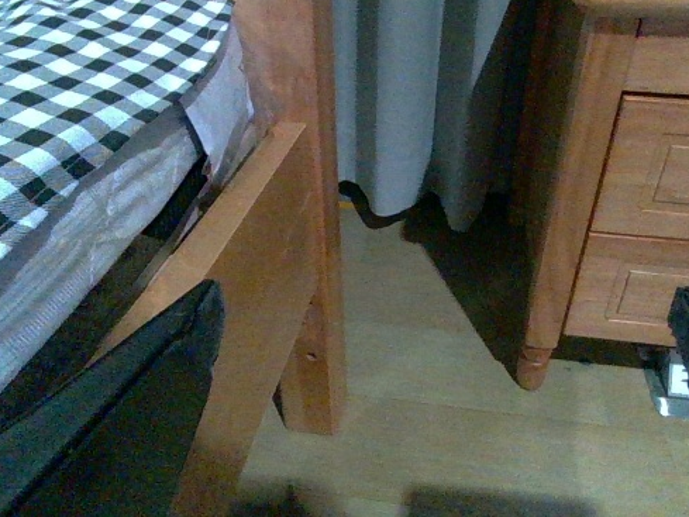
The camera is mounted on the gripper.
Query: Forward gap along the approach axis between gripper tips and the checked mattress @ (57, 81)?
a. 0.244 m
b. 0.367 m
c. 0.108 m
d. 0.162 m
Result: d
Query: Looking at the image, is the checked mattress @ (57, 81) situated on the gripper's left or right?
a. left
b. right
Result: a
